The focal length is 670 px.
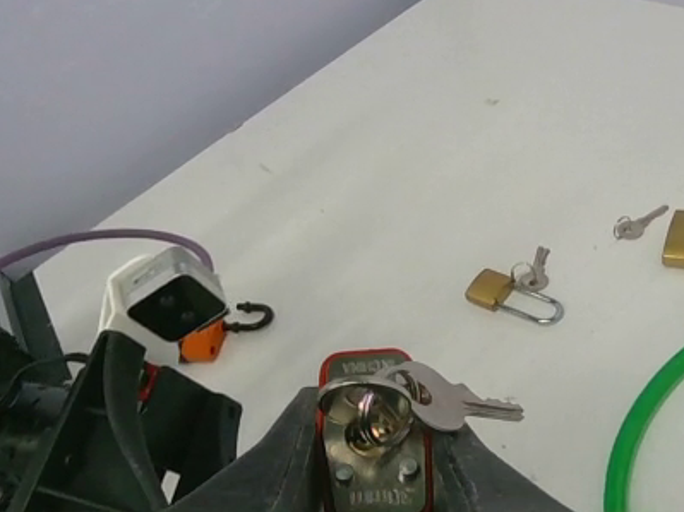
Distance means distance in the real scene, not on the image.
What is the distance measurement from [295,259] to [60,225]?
0.403 metres

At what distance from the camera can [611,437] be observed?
15.27 inches

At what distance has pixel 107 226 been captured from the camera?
32.56 inches

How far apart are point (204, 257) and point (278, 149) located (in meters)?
0.170

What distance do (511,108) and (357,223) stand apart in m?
0.194

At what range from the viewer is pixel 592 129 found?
59.7 centimetres

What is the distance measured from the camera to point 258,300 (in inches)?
24.15

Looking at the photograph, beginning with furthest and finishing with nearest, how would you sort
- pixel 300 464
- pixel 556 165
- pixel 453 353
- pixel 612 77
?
pixel 612 77
pixel 556 165
pixel 453 353
pixel 300 464

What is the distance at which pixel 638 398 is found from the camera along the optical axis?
390mm

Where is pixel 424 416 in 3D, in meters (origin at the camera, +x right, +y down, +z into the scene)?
(0.014, 0.028, 0.113)

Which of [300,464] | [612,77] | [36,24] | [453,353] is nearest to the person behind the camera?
[300,464]

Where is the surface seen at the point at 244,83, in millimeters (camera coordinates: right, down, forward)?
(-128, -228, 924)

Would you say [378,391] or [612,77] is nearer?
[378,391]

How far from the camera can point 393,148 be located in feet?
2.299

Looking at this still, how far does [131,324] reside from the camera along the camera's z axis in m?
0.336

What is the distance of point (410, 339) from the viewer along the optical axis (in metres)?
0.507

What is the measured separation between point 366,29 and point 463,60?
256 mm

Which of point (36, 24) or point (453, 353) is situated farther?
point (36, 24)

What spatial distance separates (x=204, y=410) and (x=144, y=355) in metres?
0.049

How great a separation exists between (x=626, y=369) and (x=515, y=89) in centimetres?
36.1

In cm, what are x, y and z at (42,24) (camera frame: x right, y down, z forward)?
(-33.0, -25.4, 78.3)

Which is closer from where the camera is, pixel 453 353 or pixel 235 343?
pixel 453 353

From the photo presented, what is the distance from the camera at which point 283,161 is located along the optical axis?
76.6 centimetres
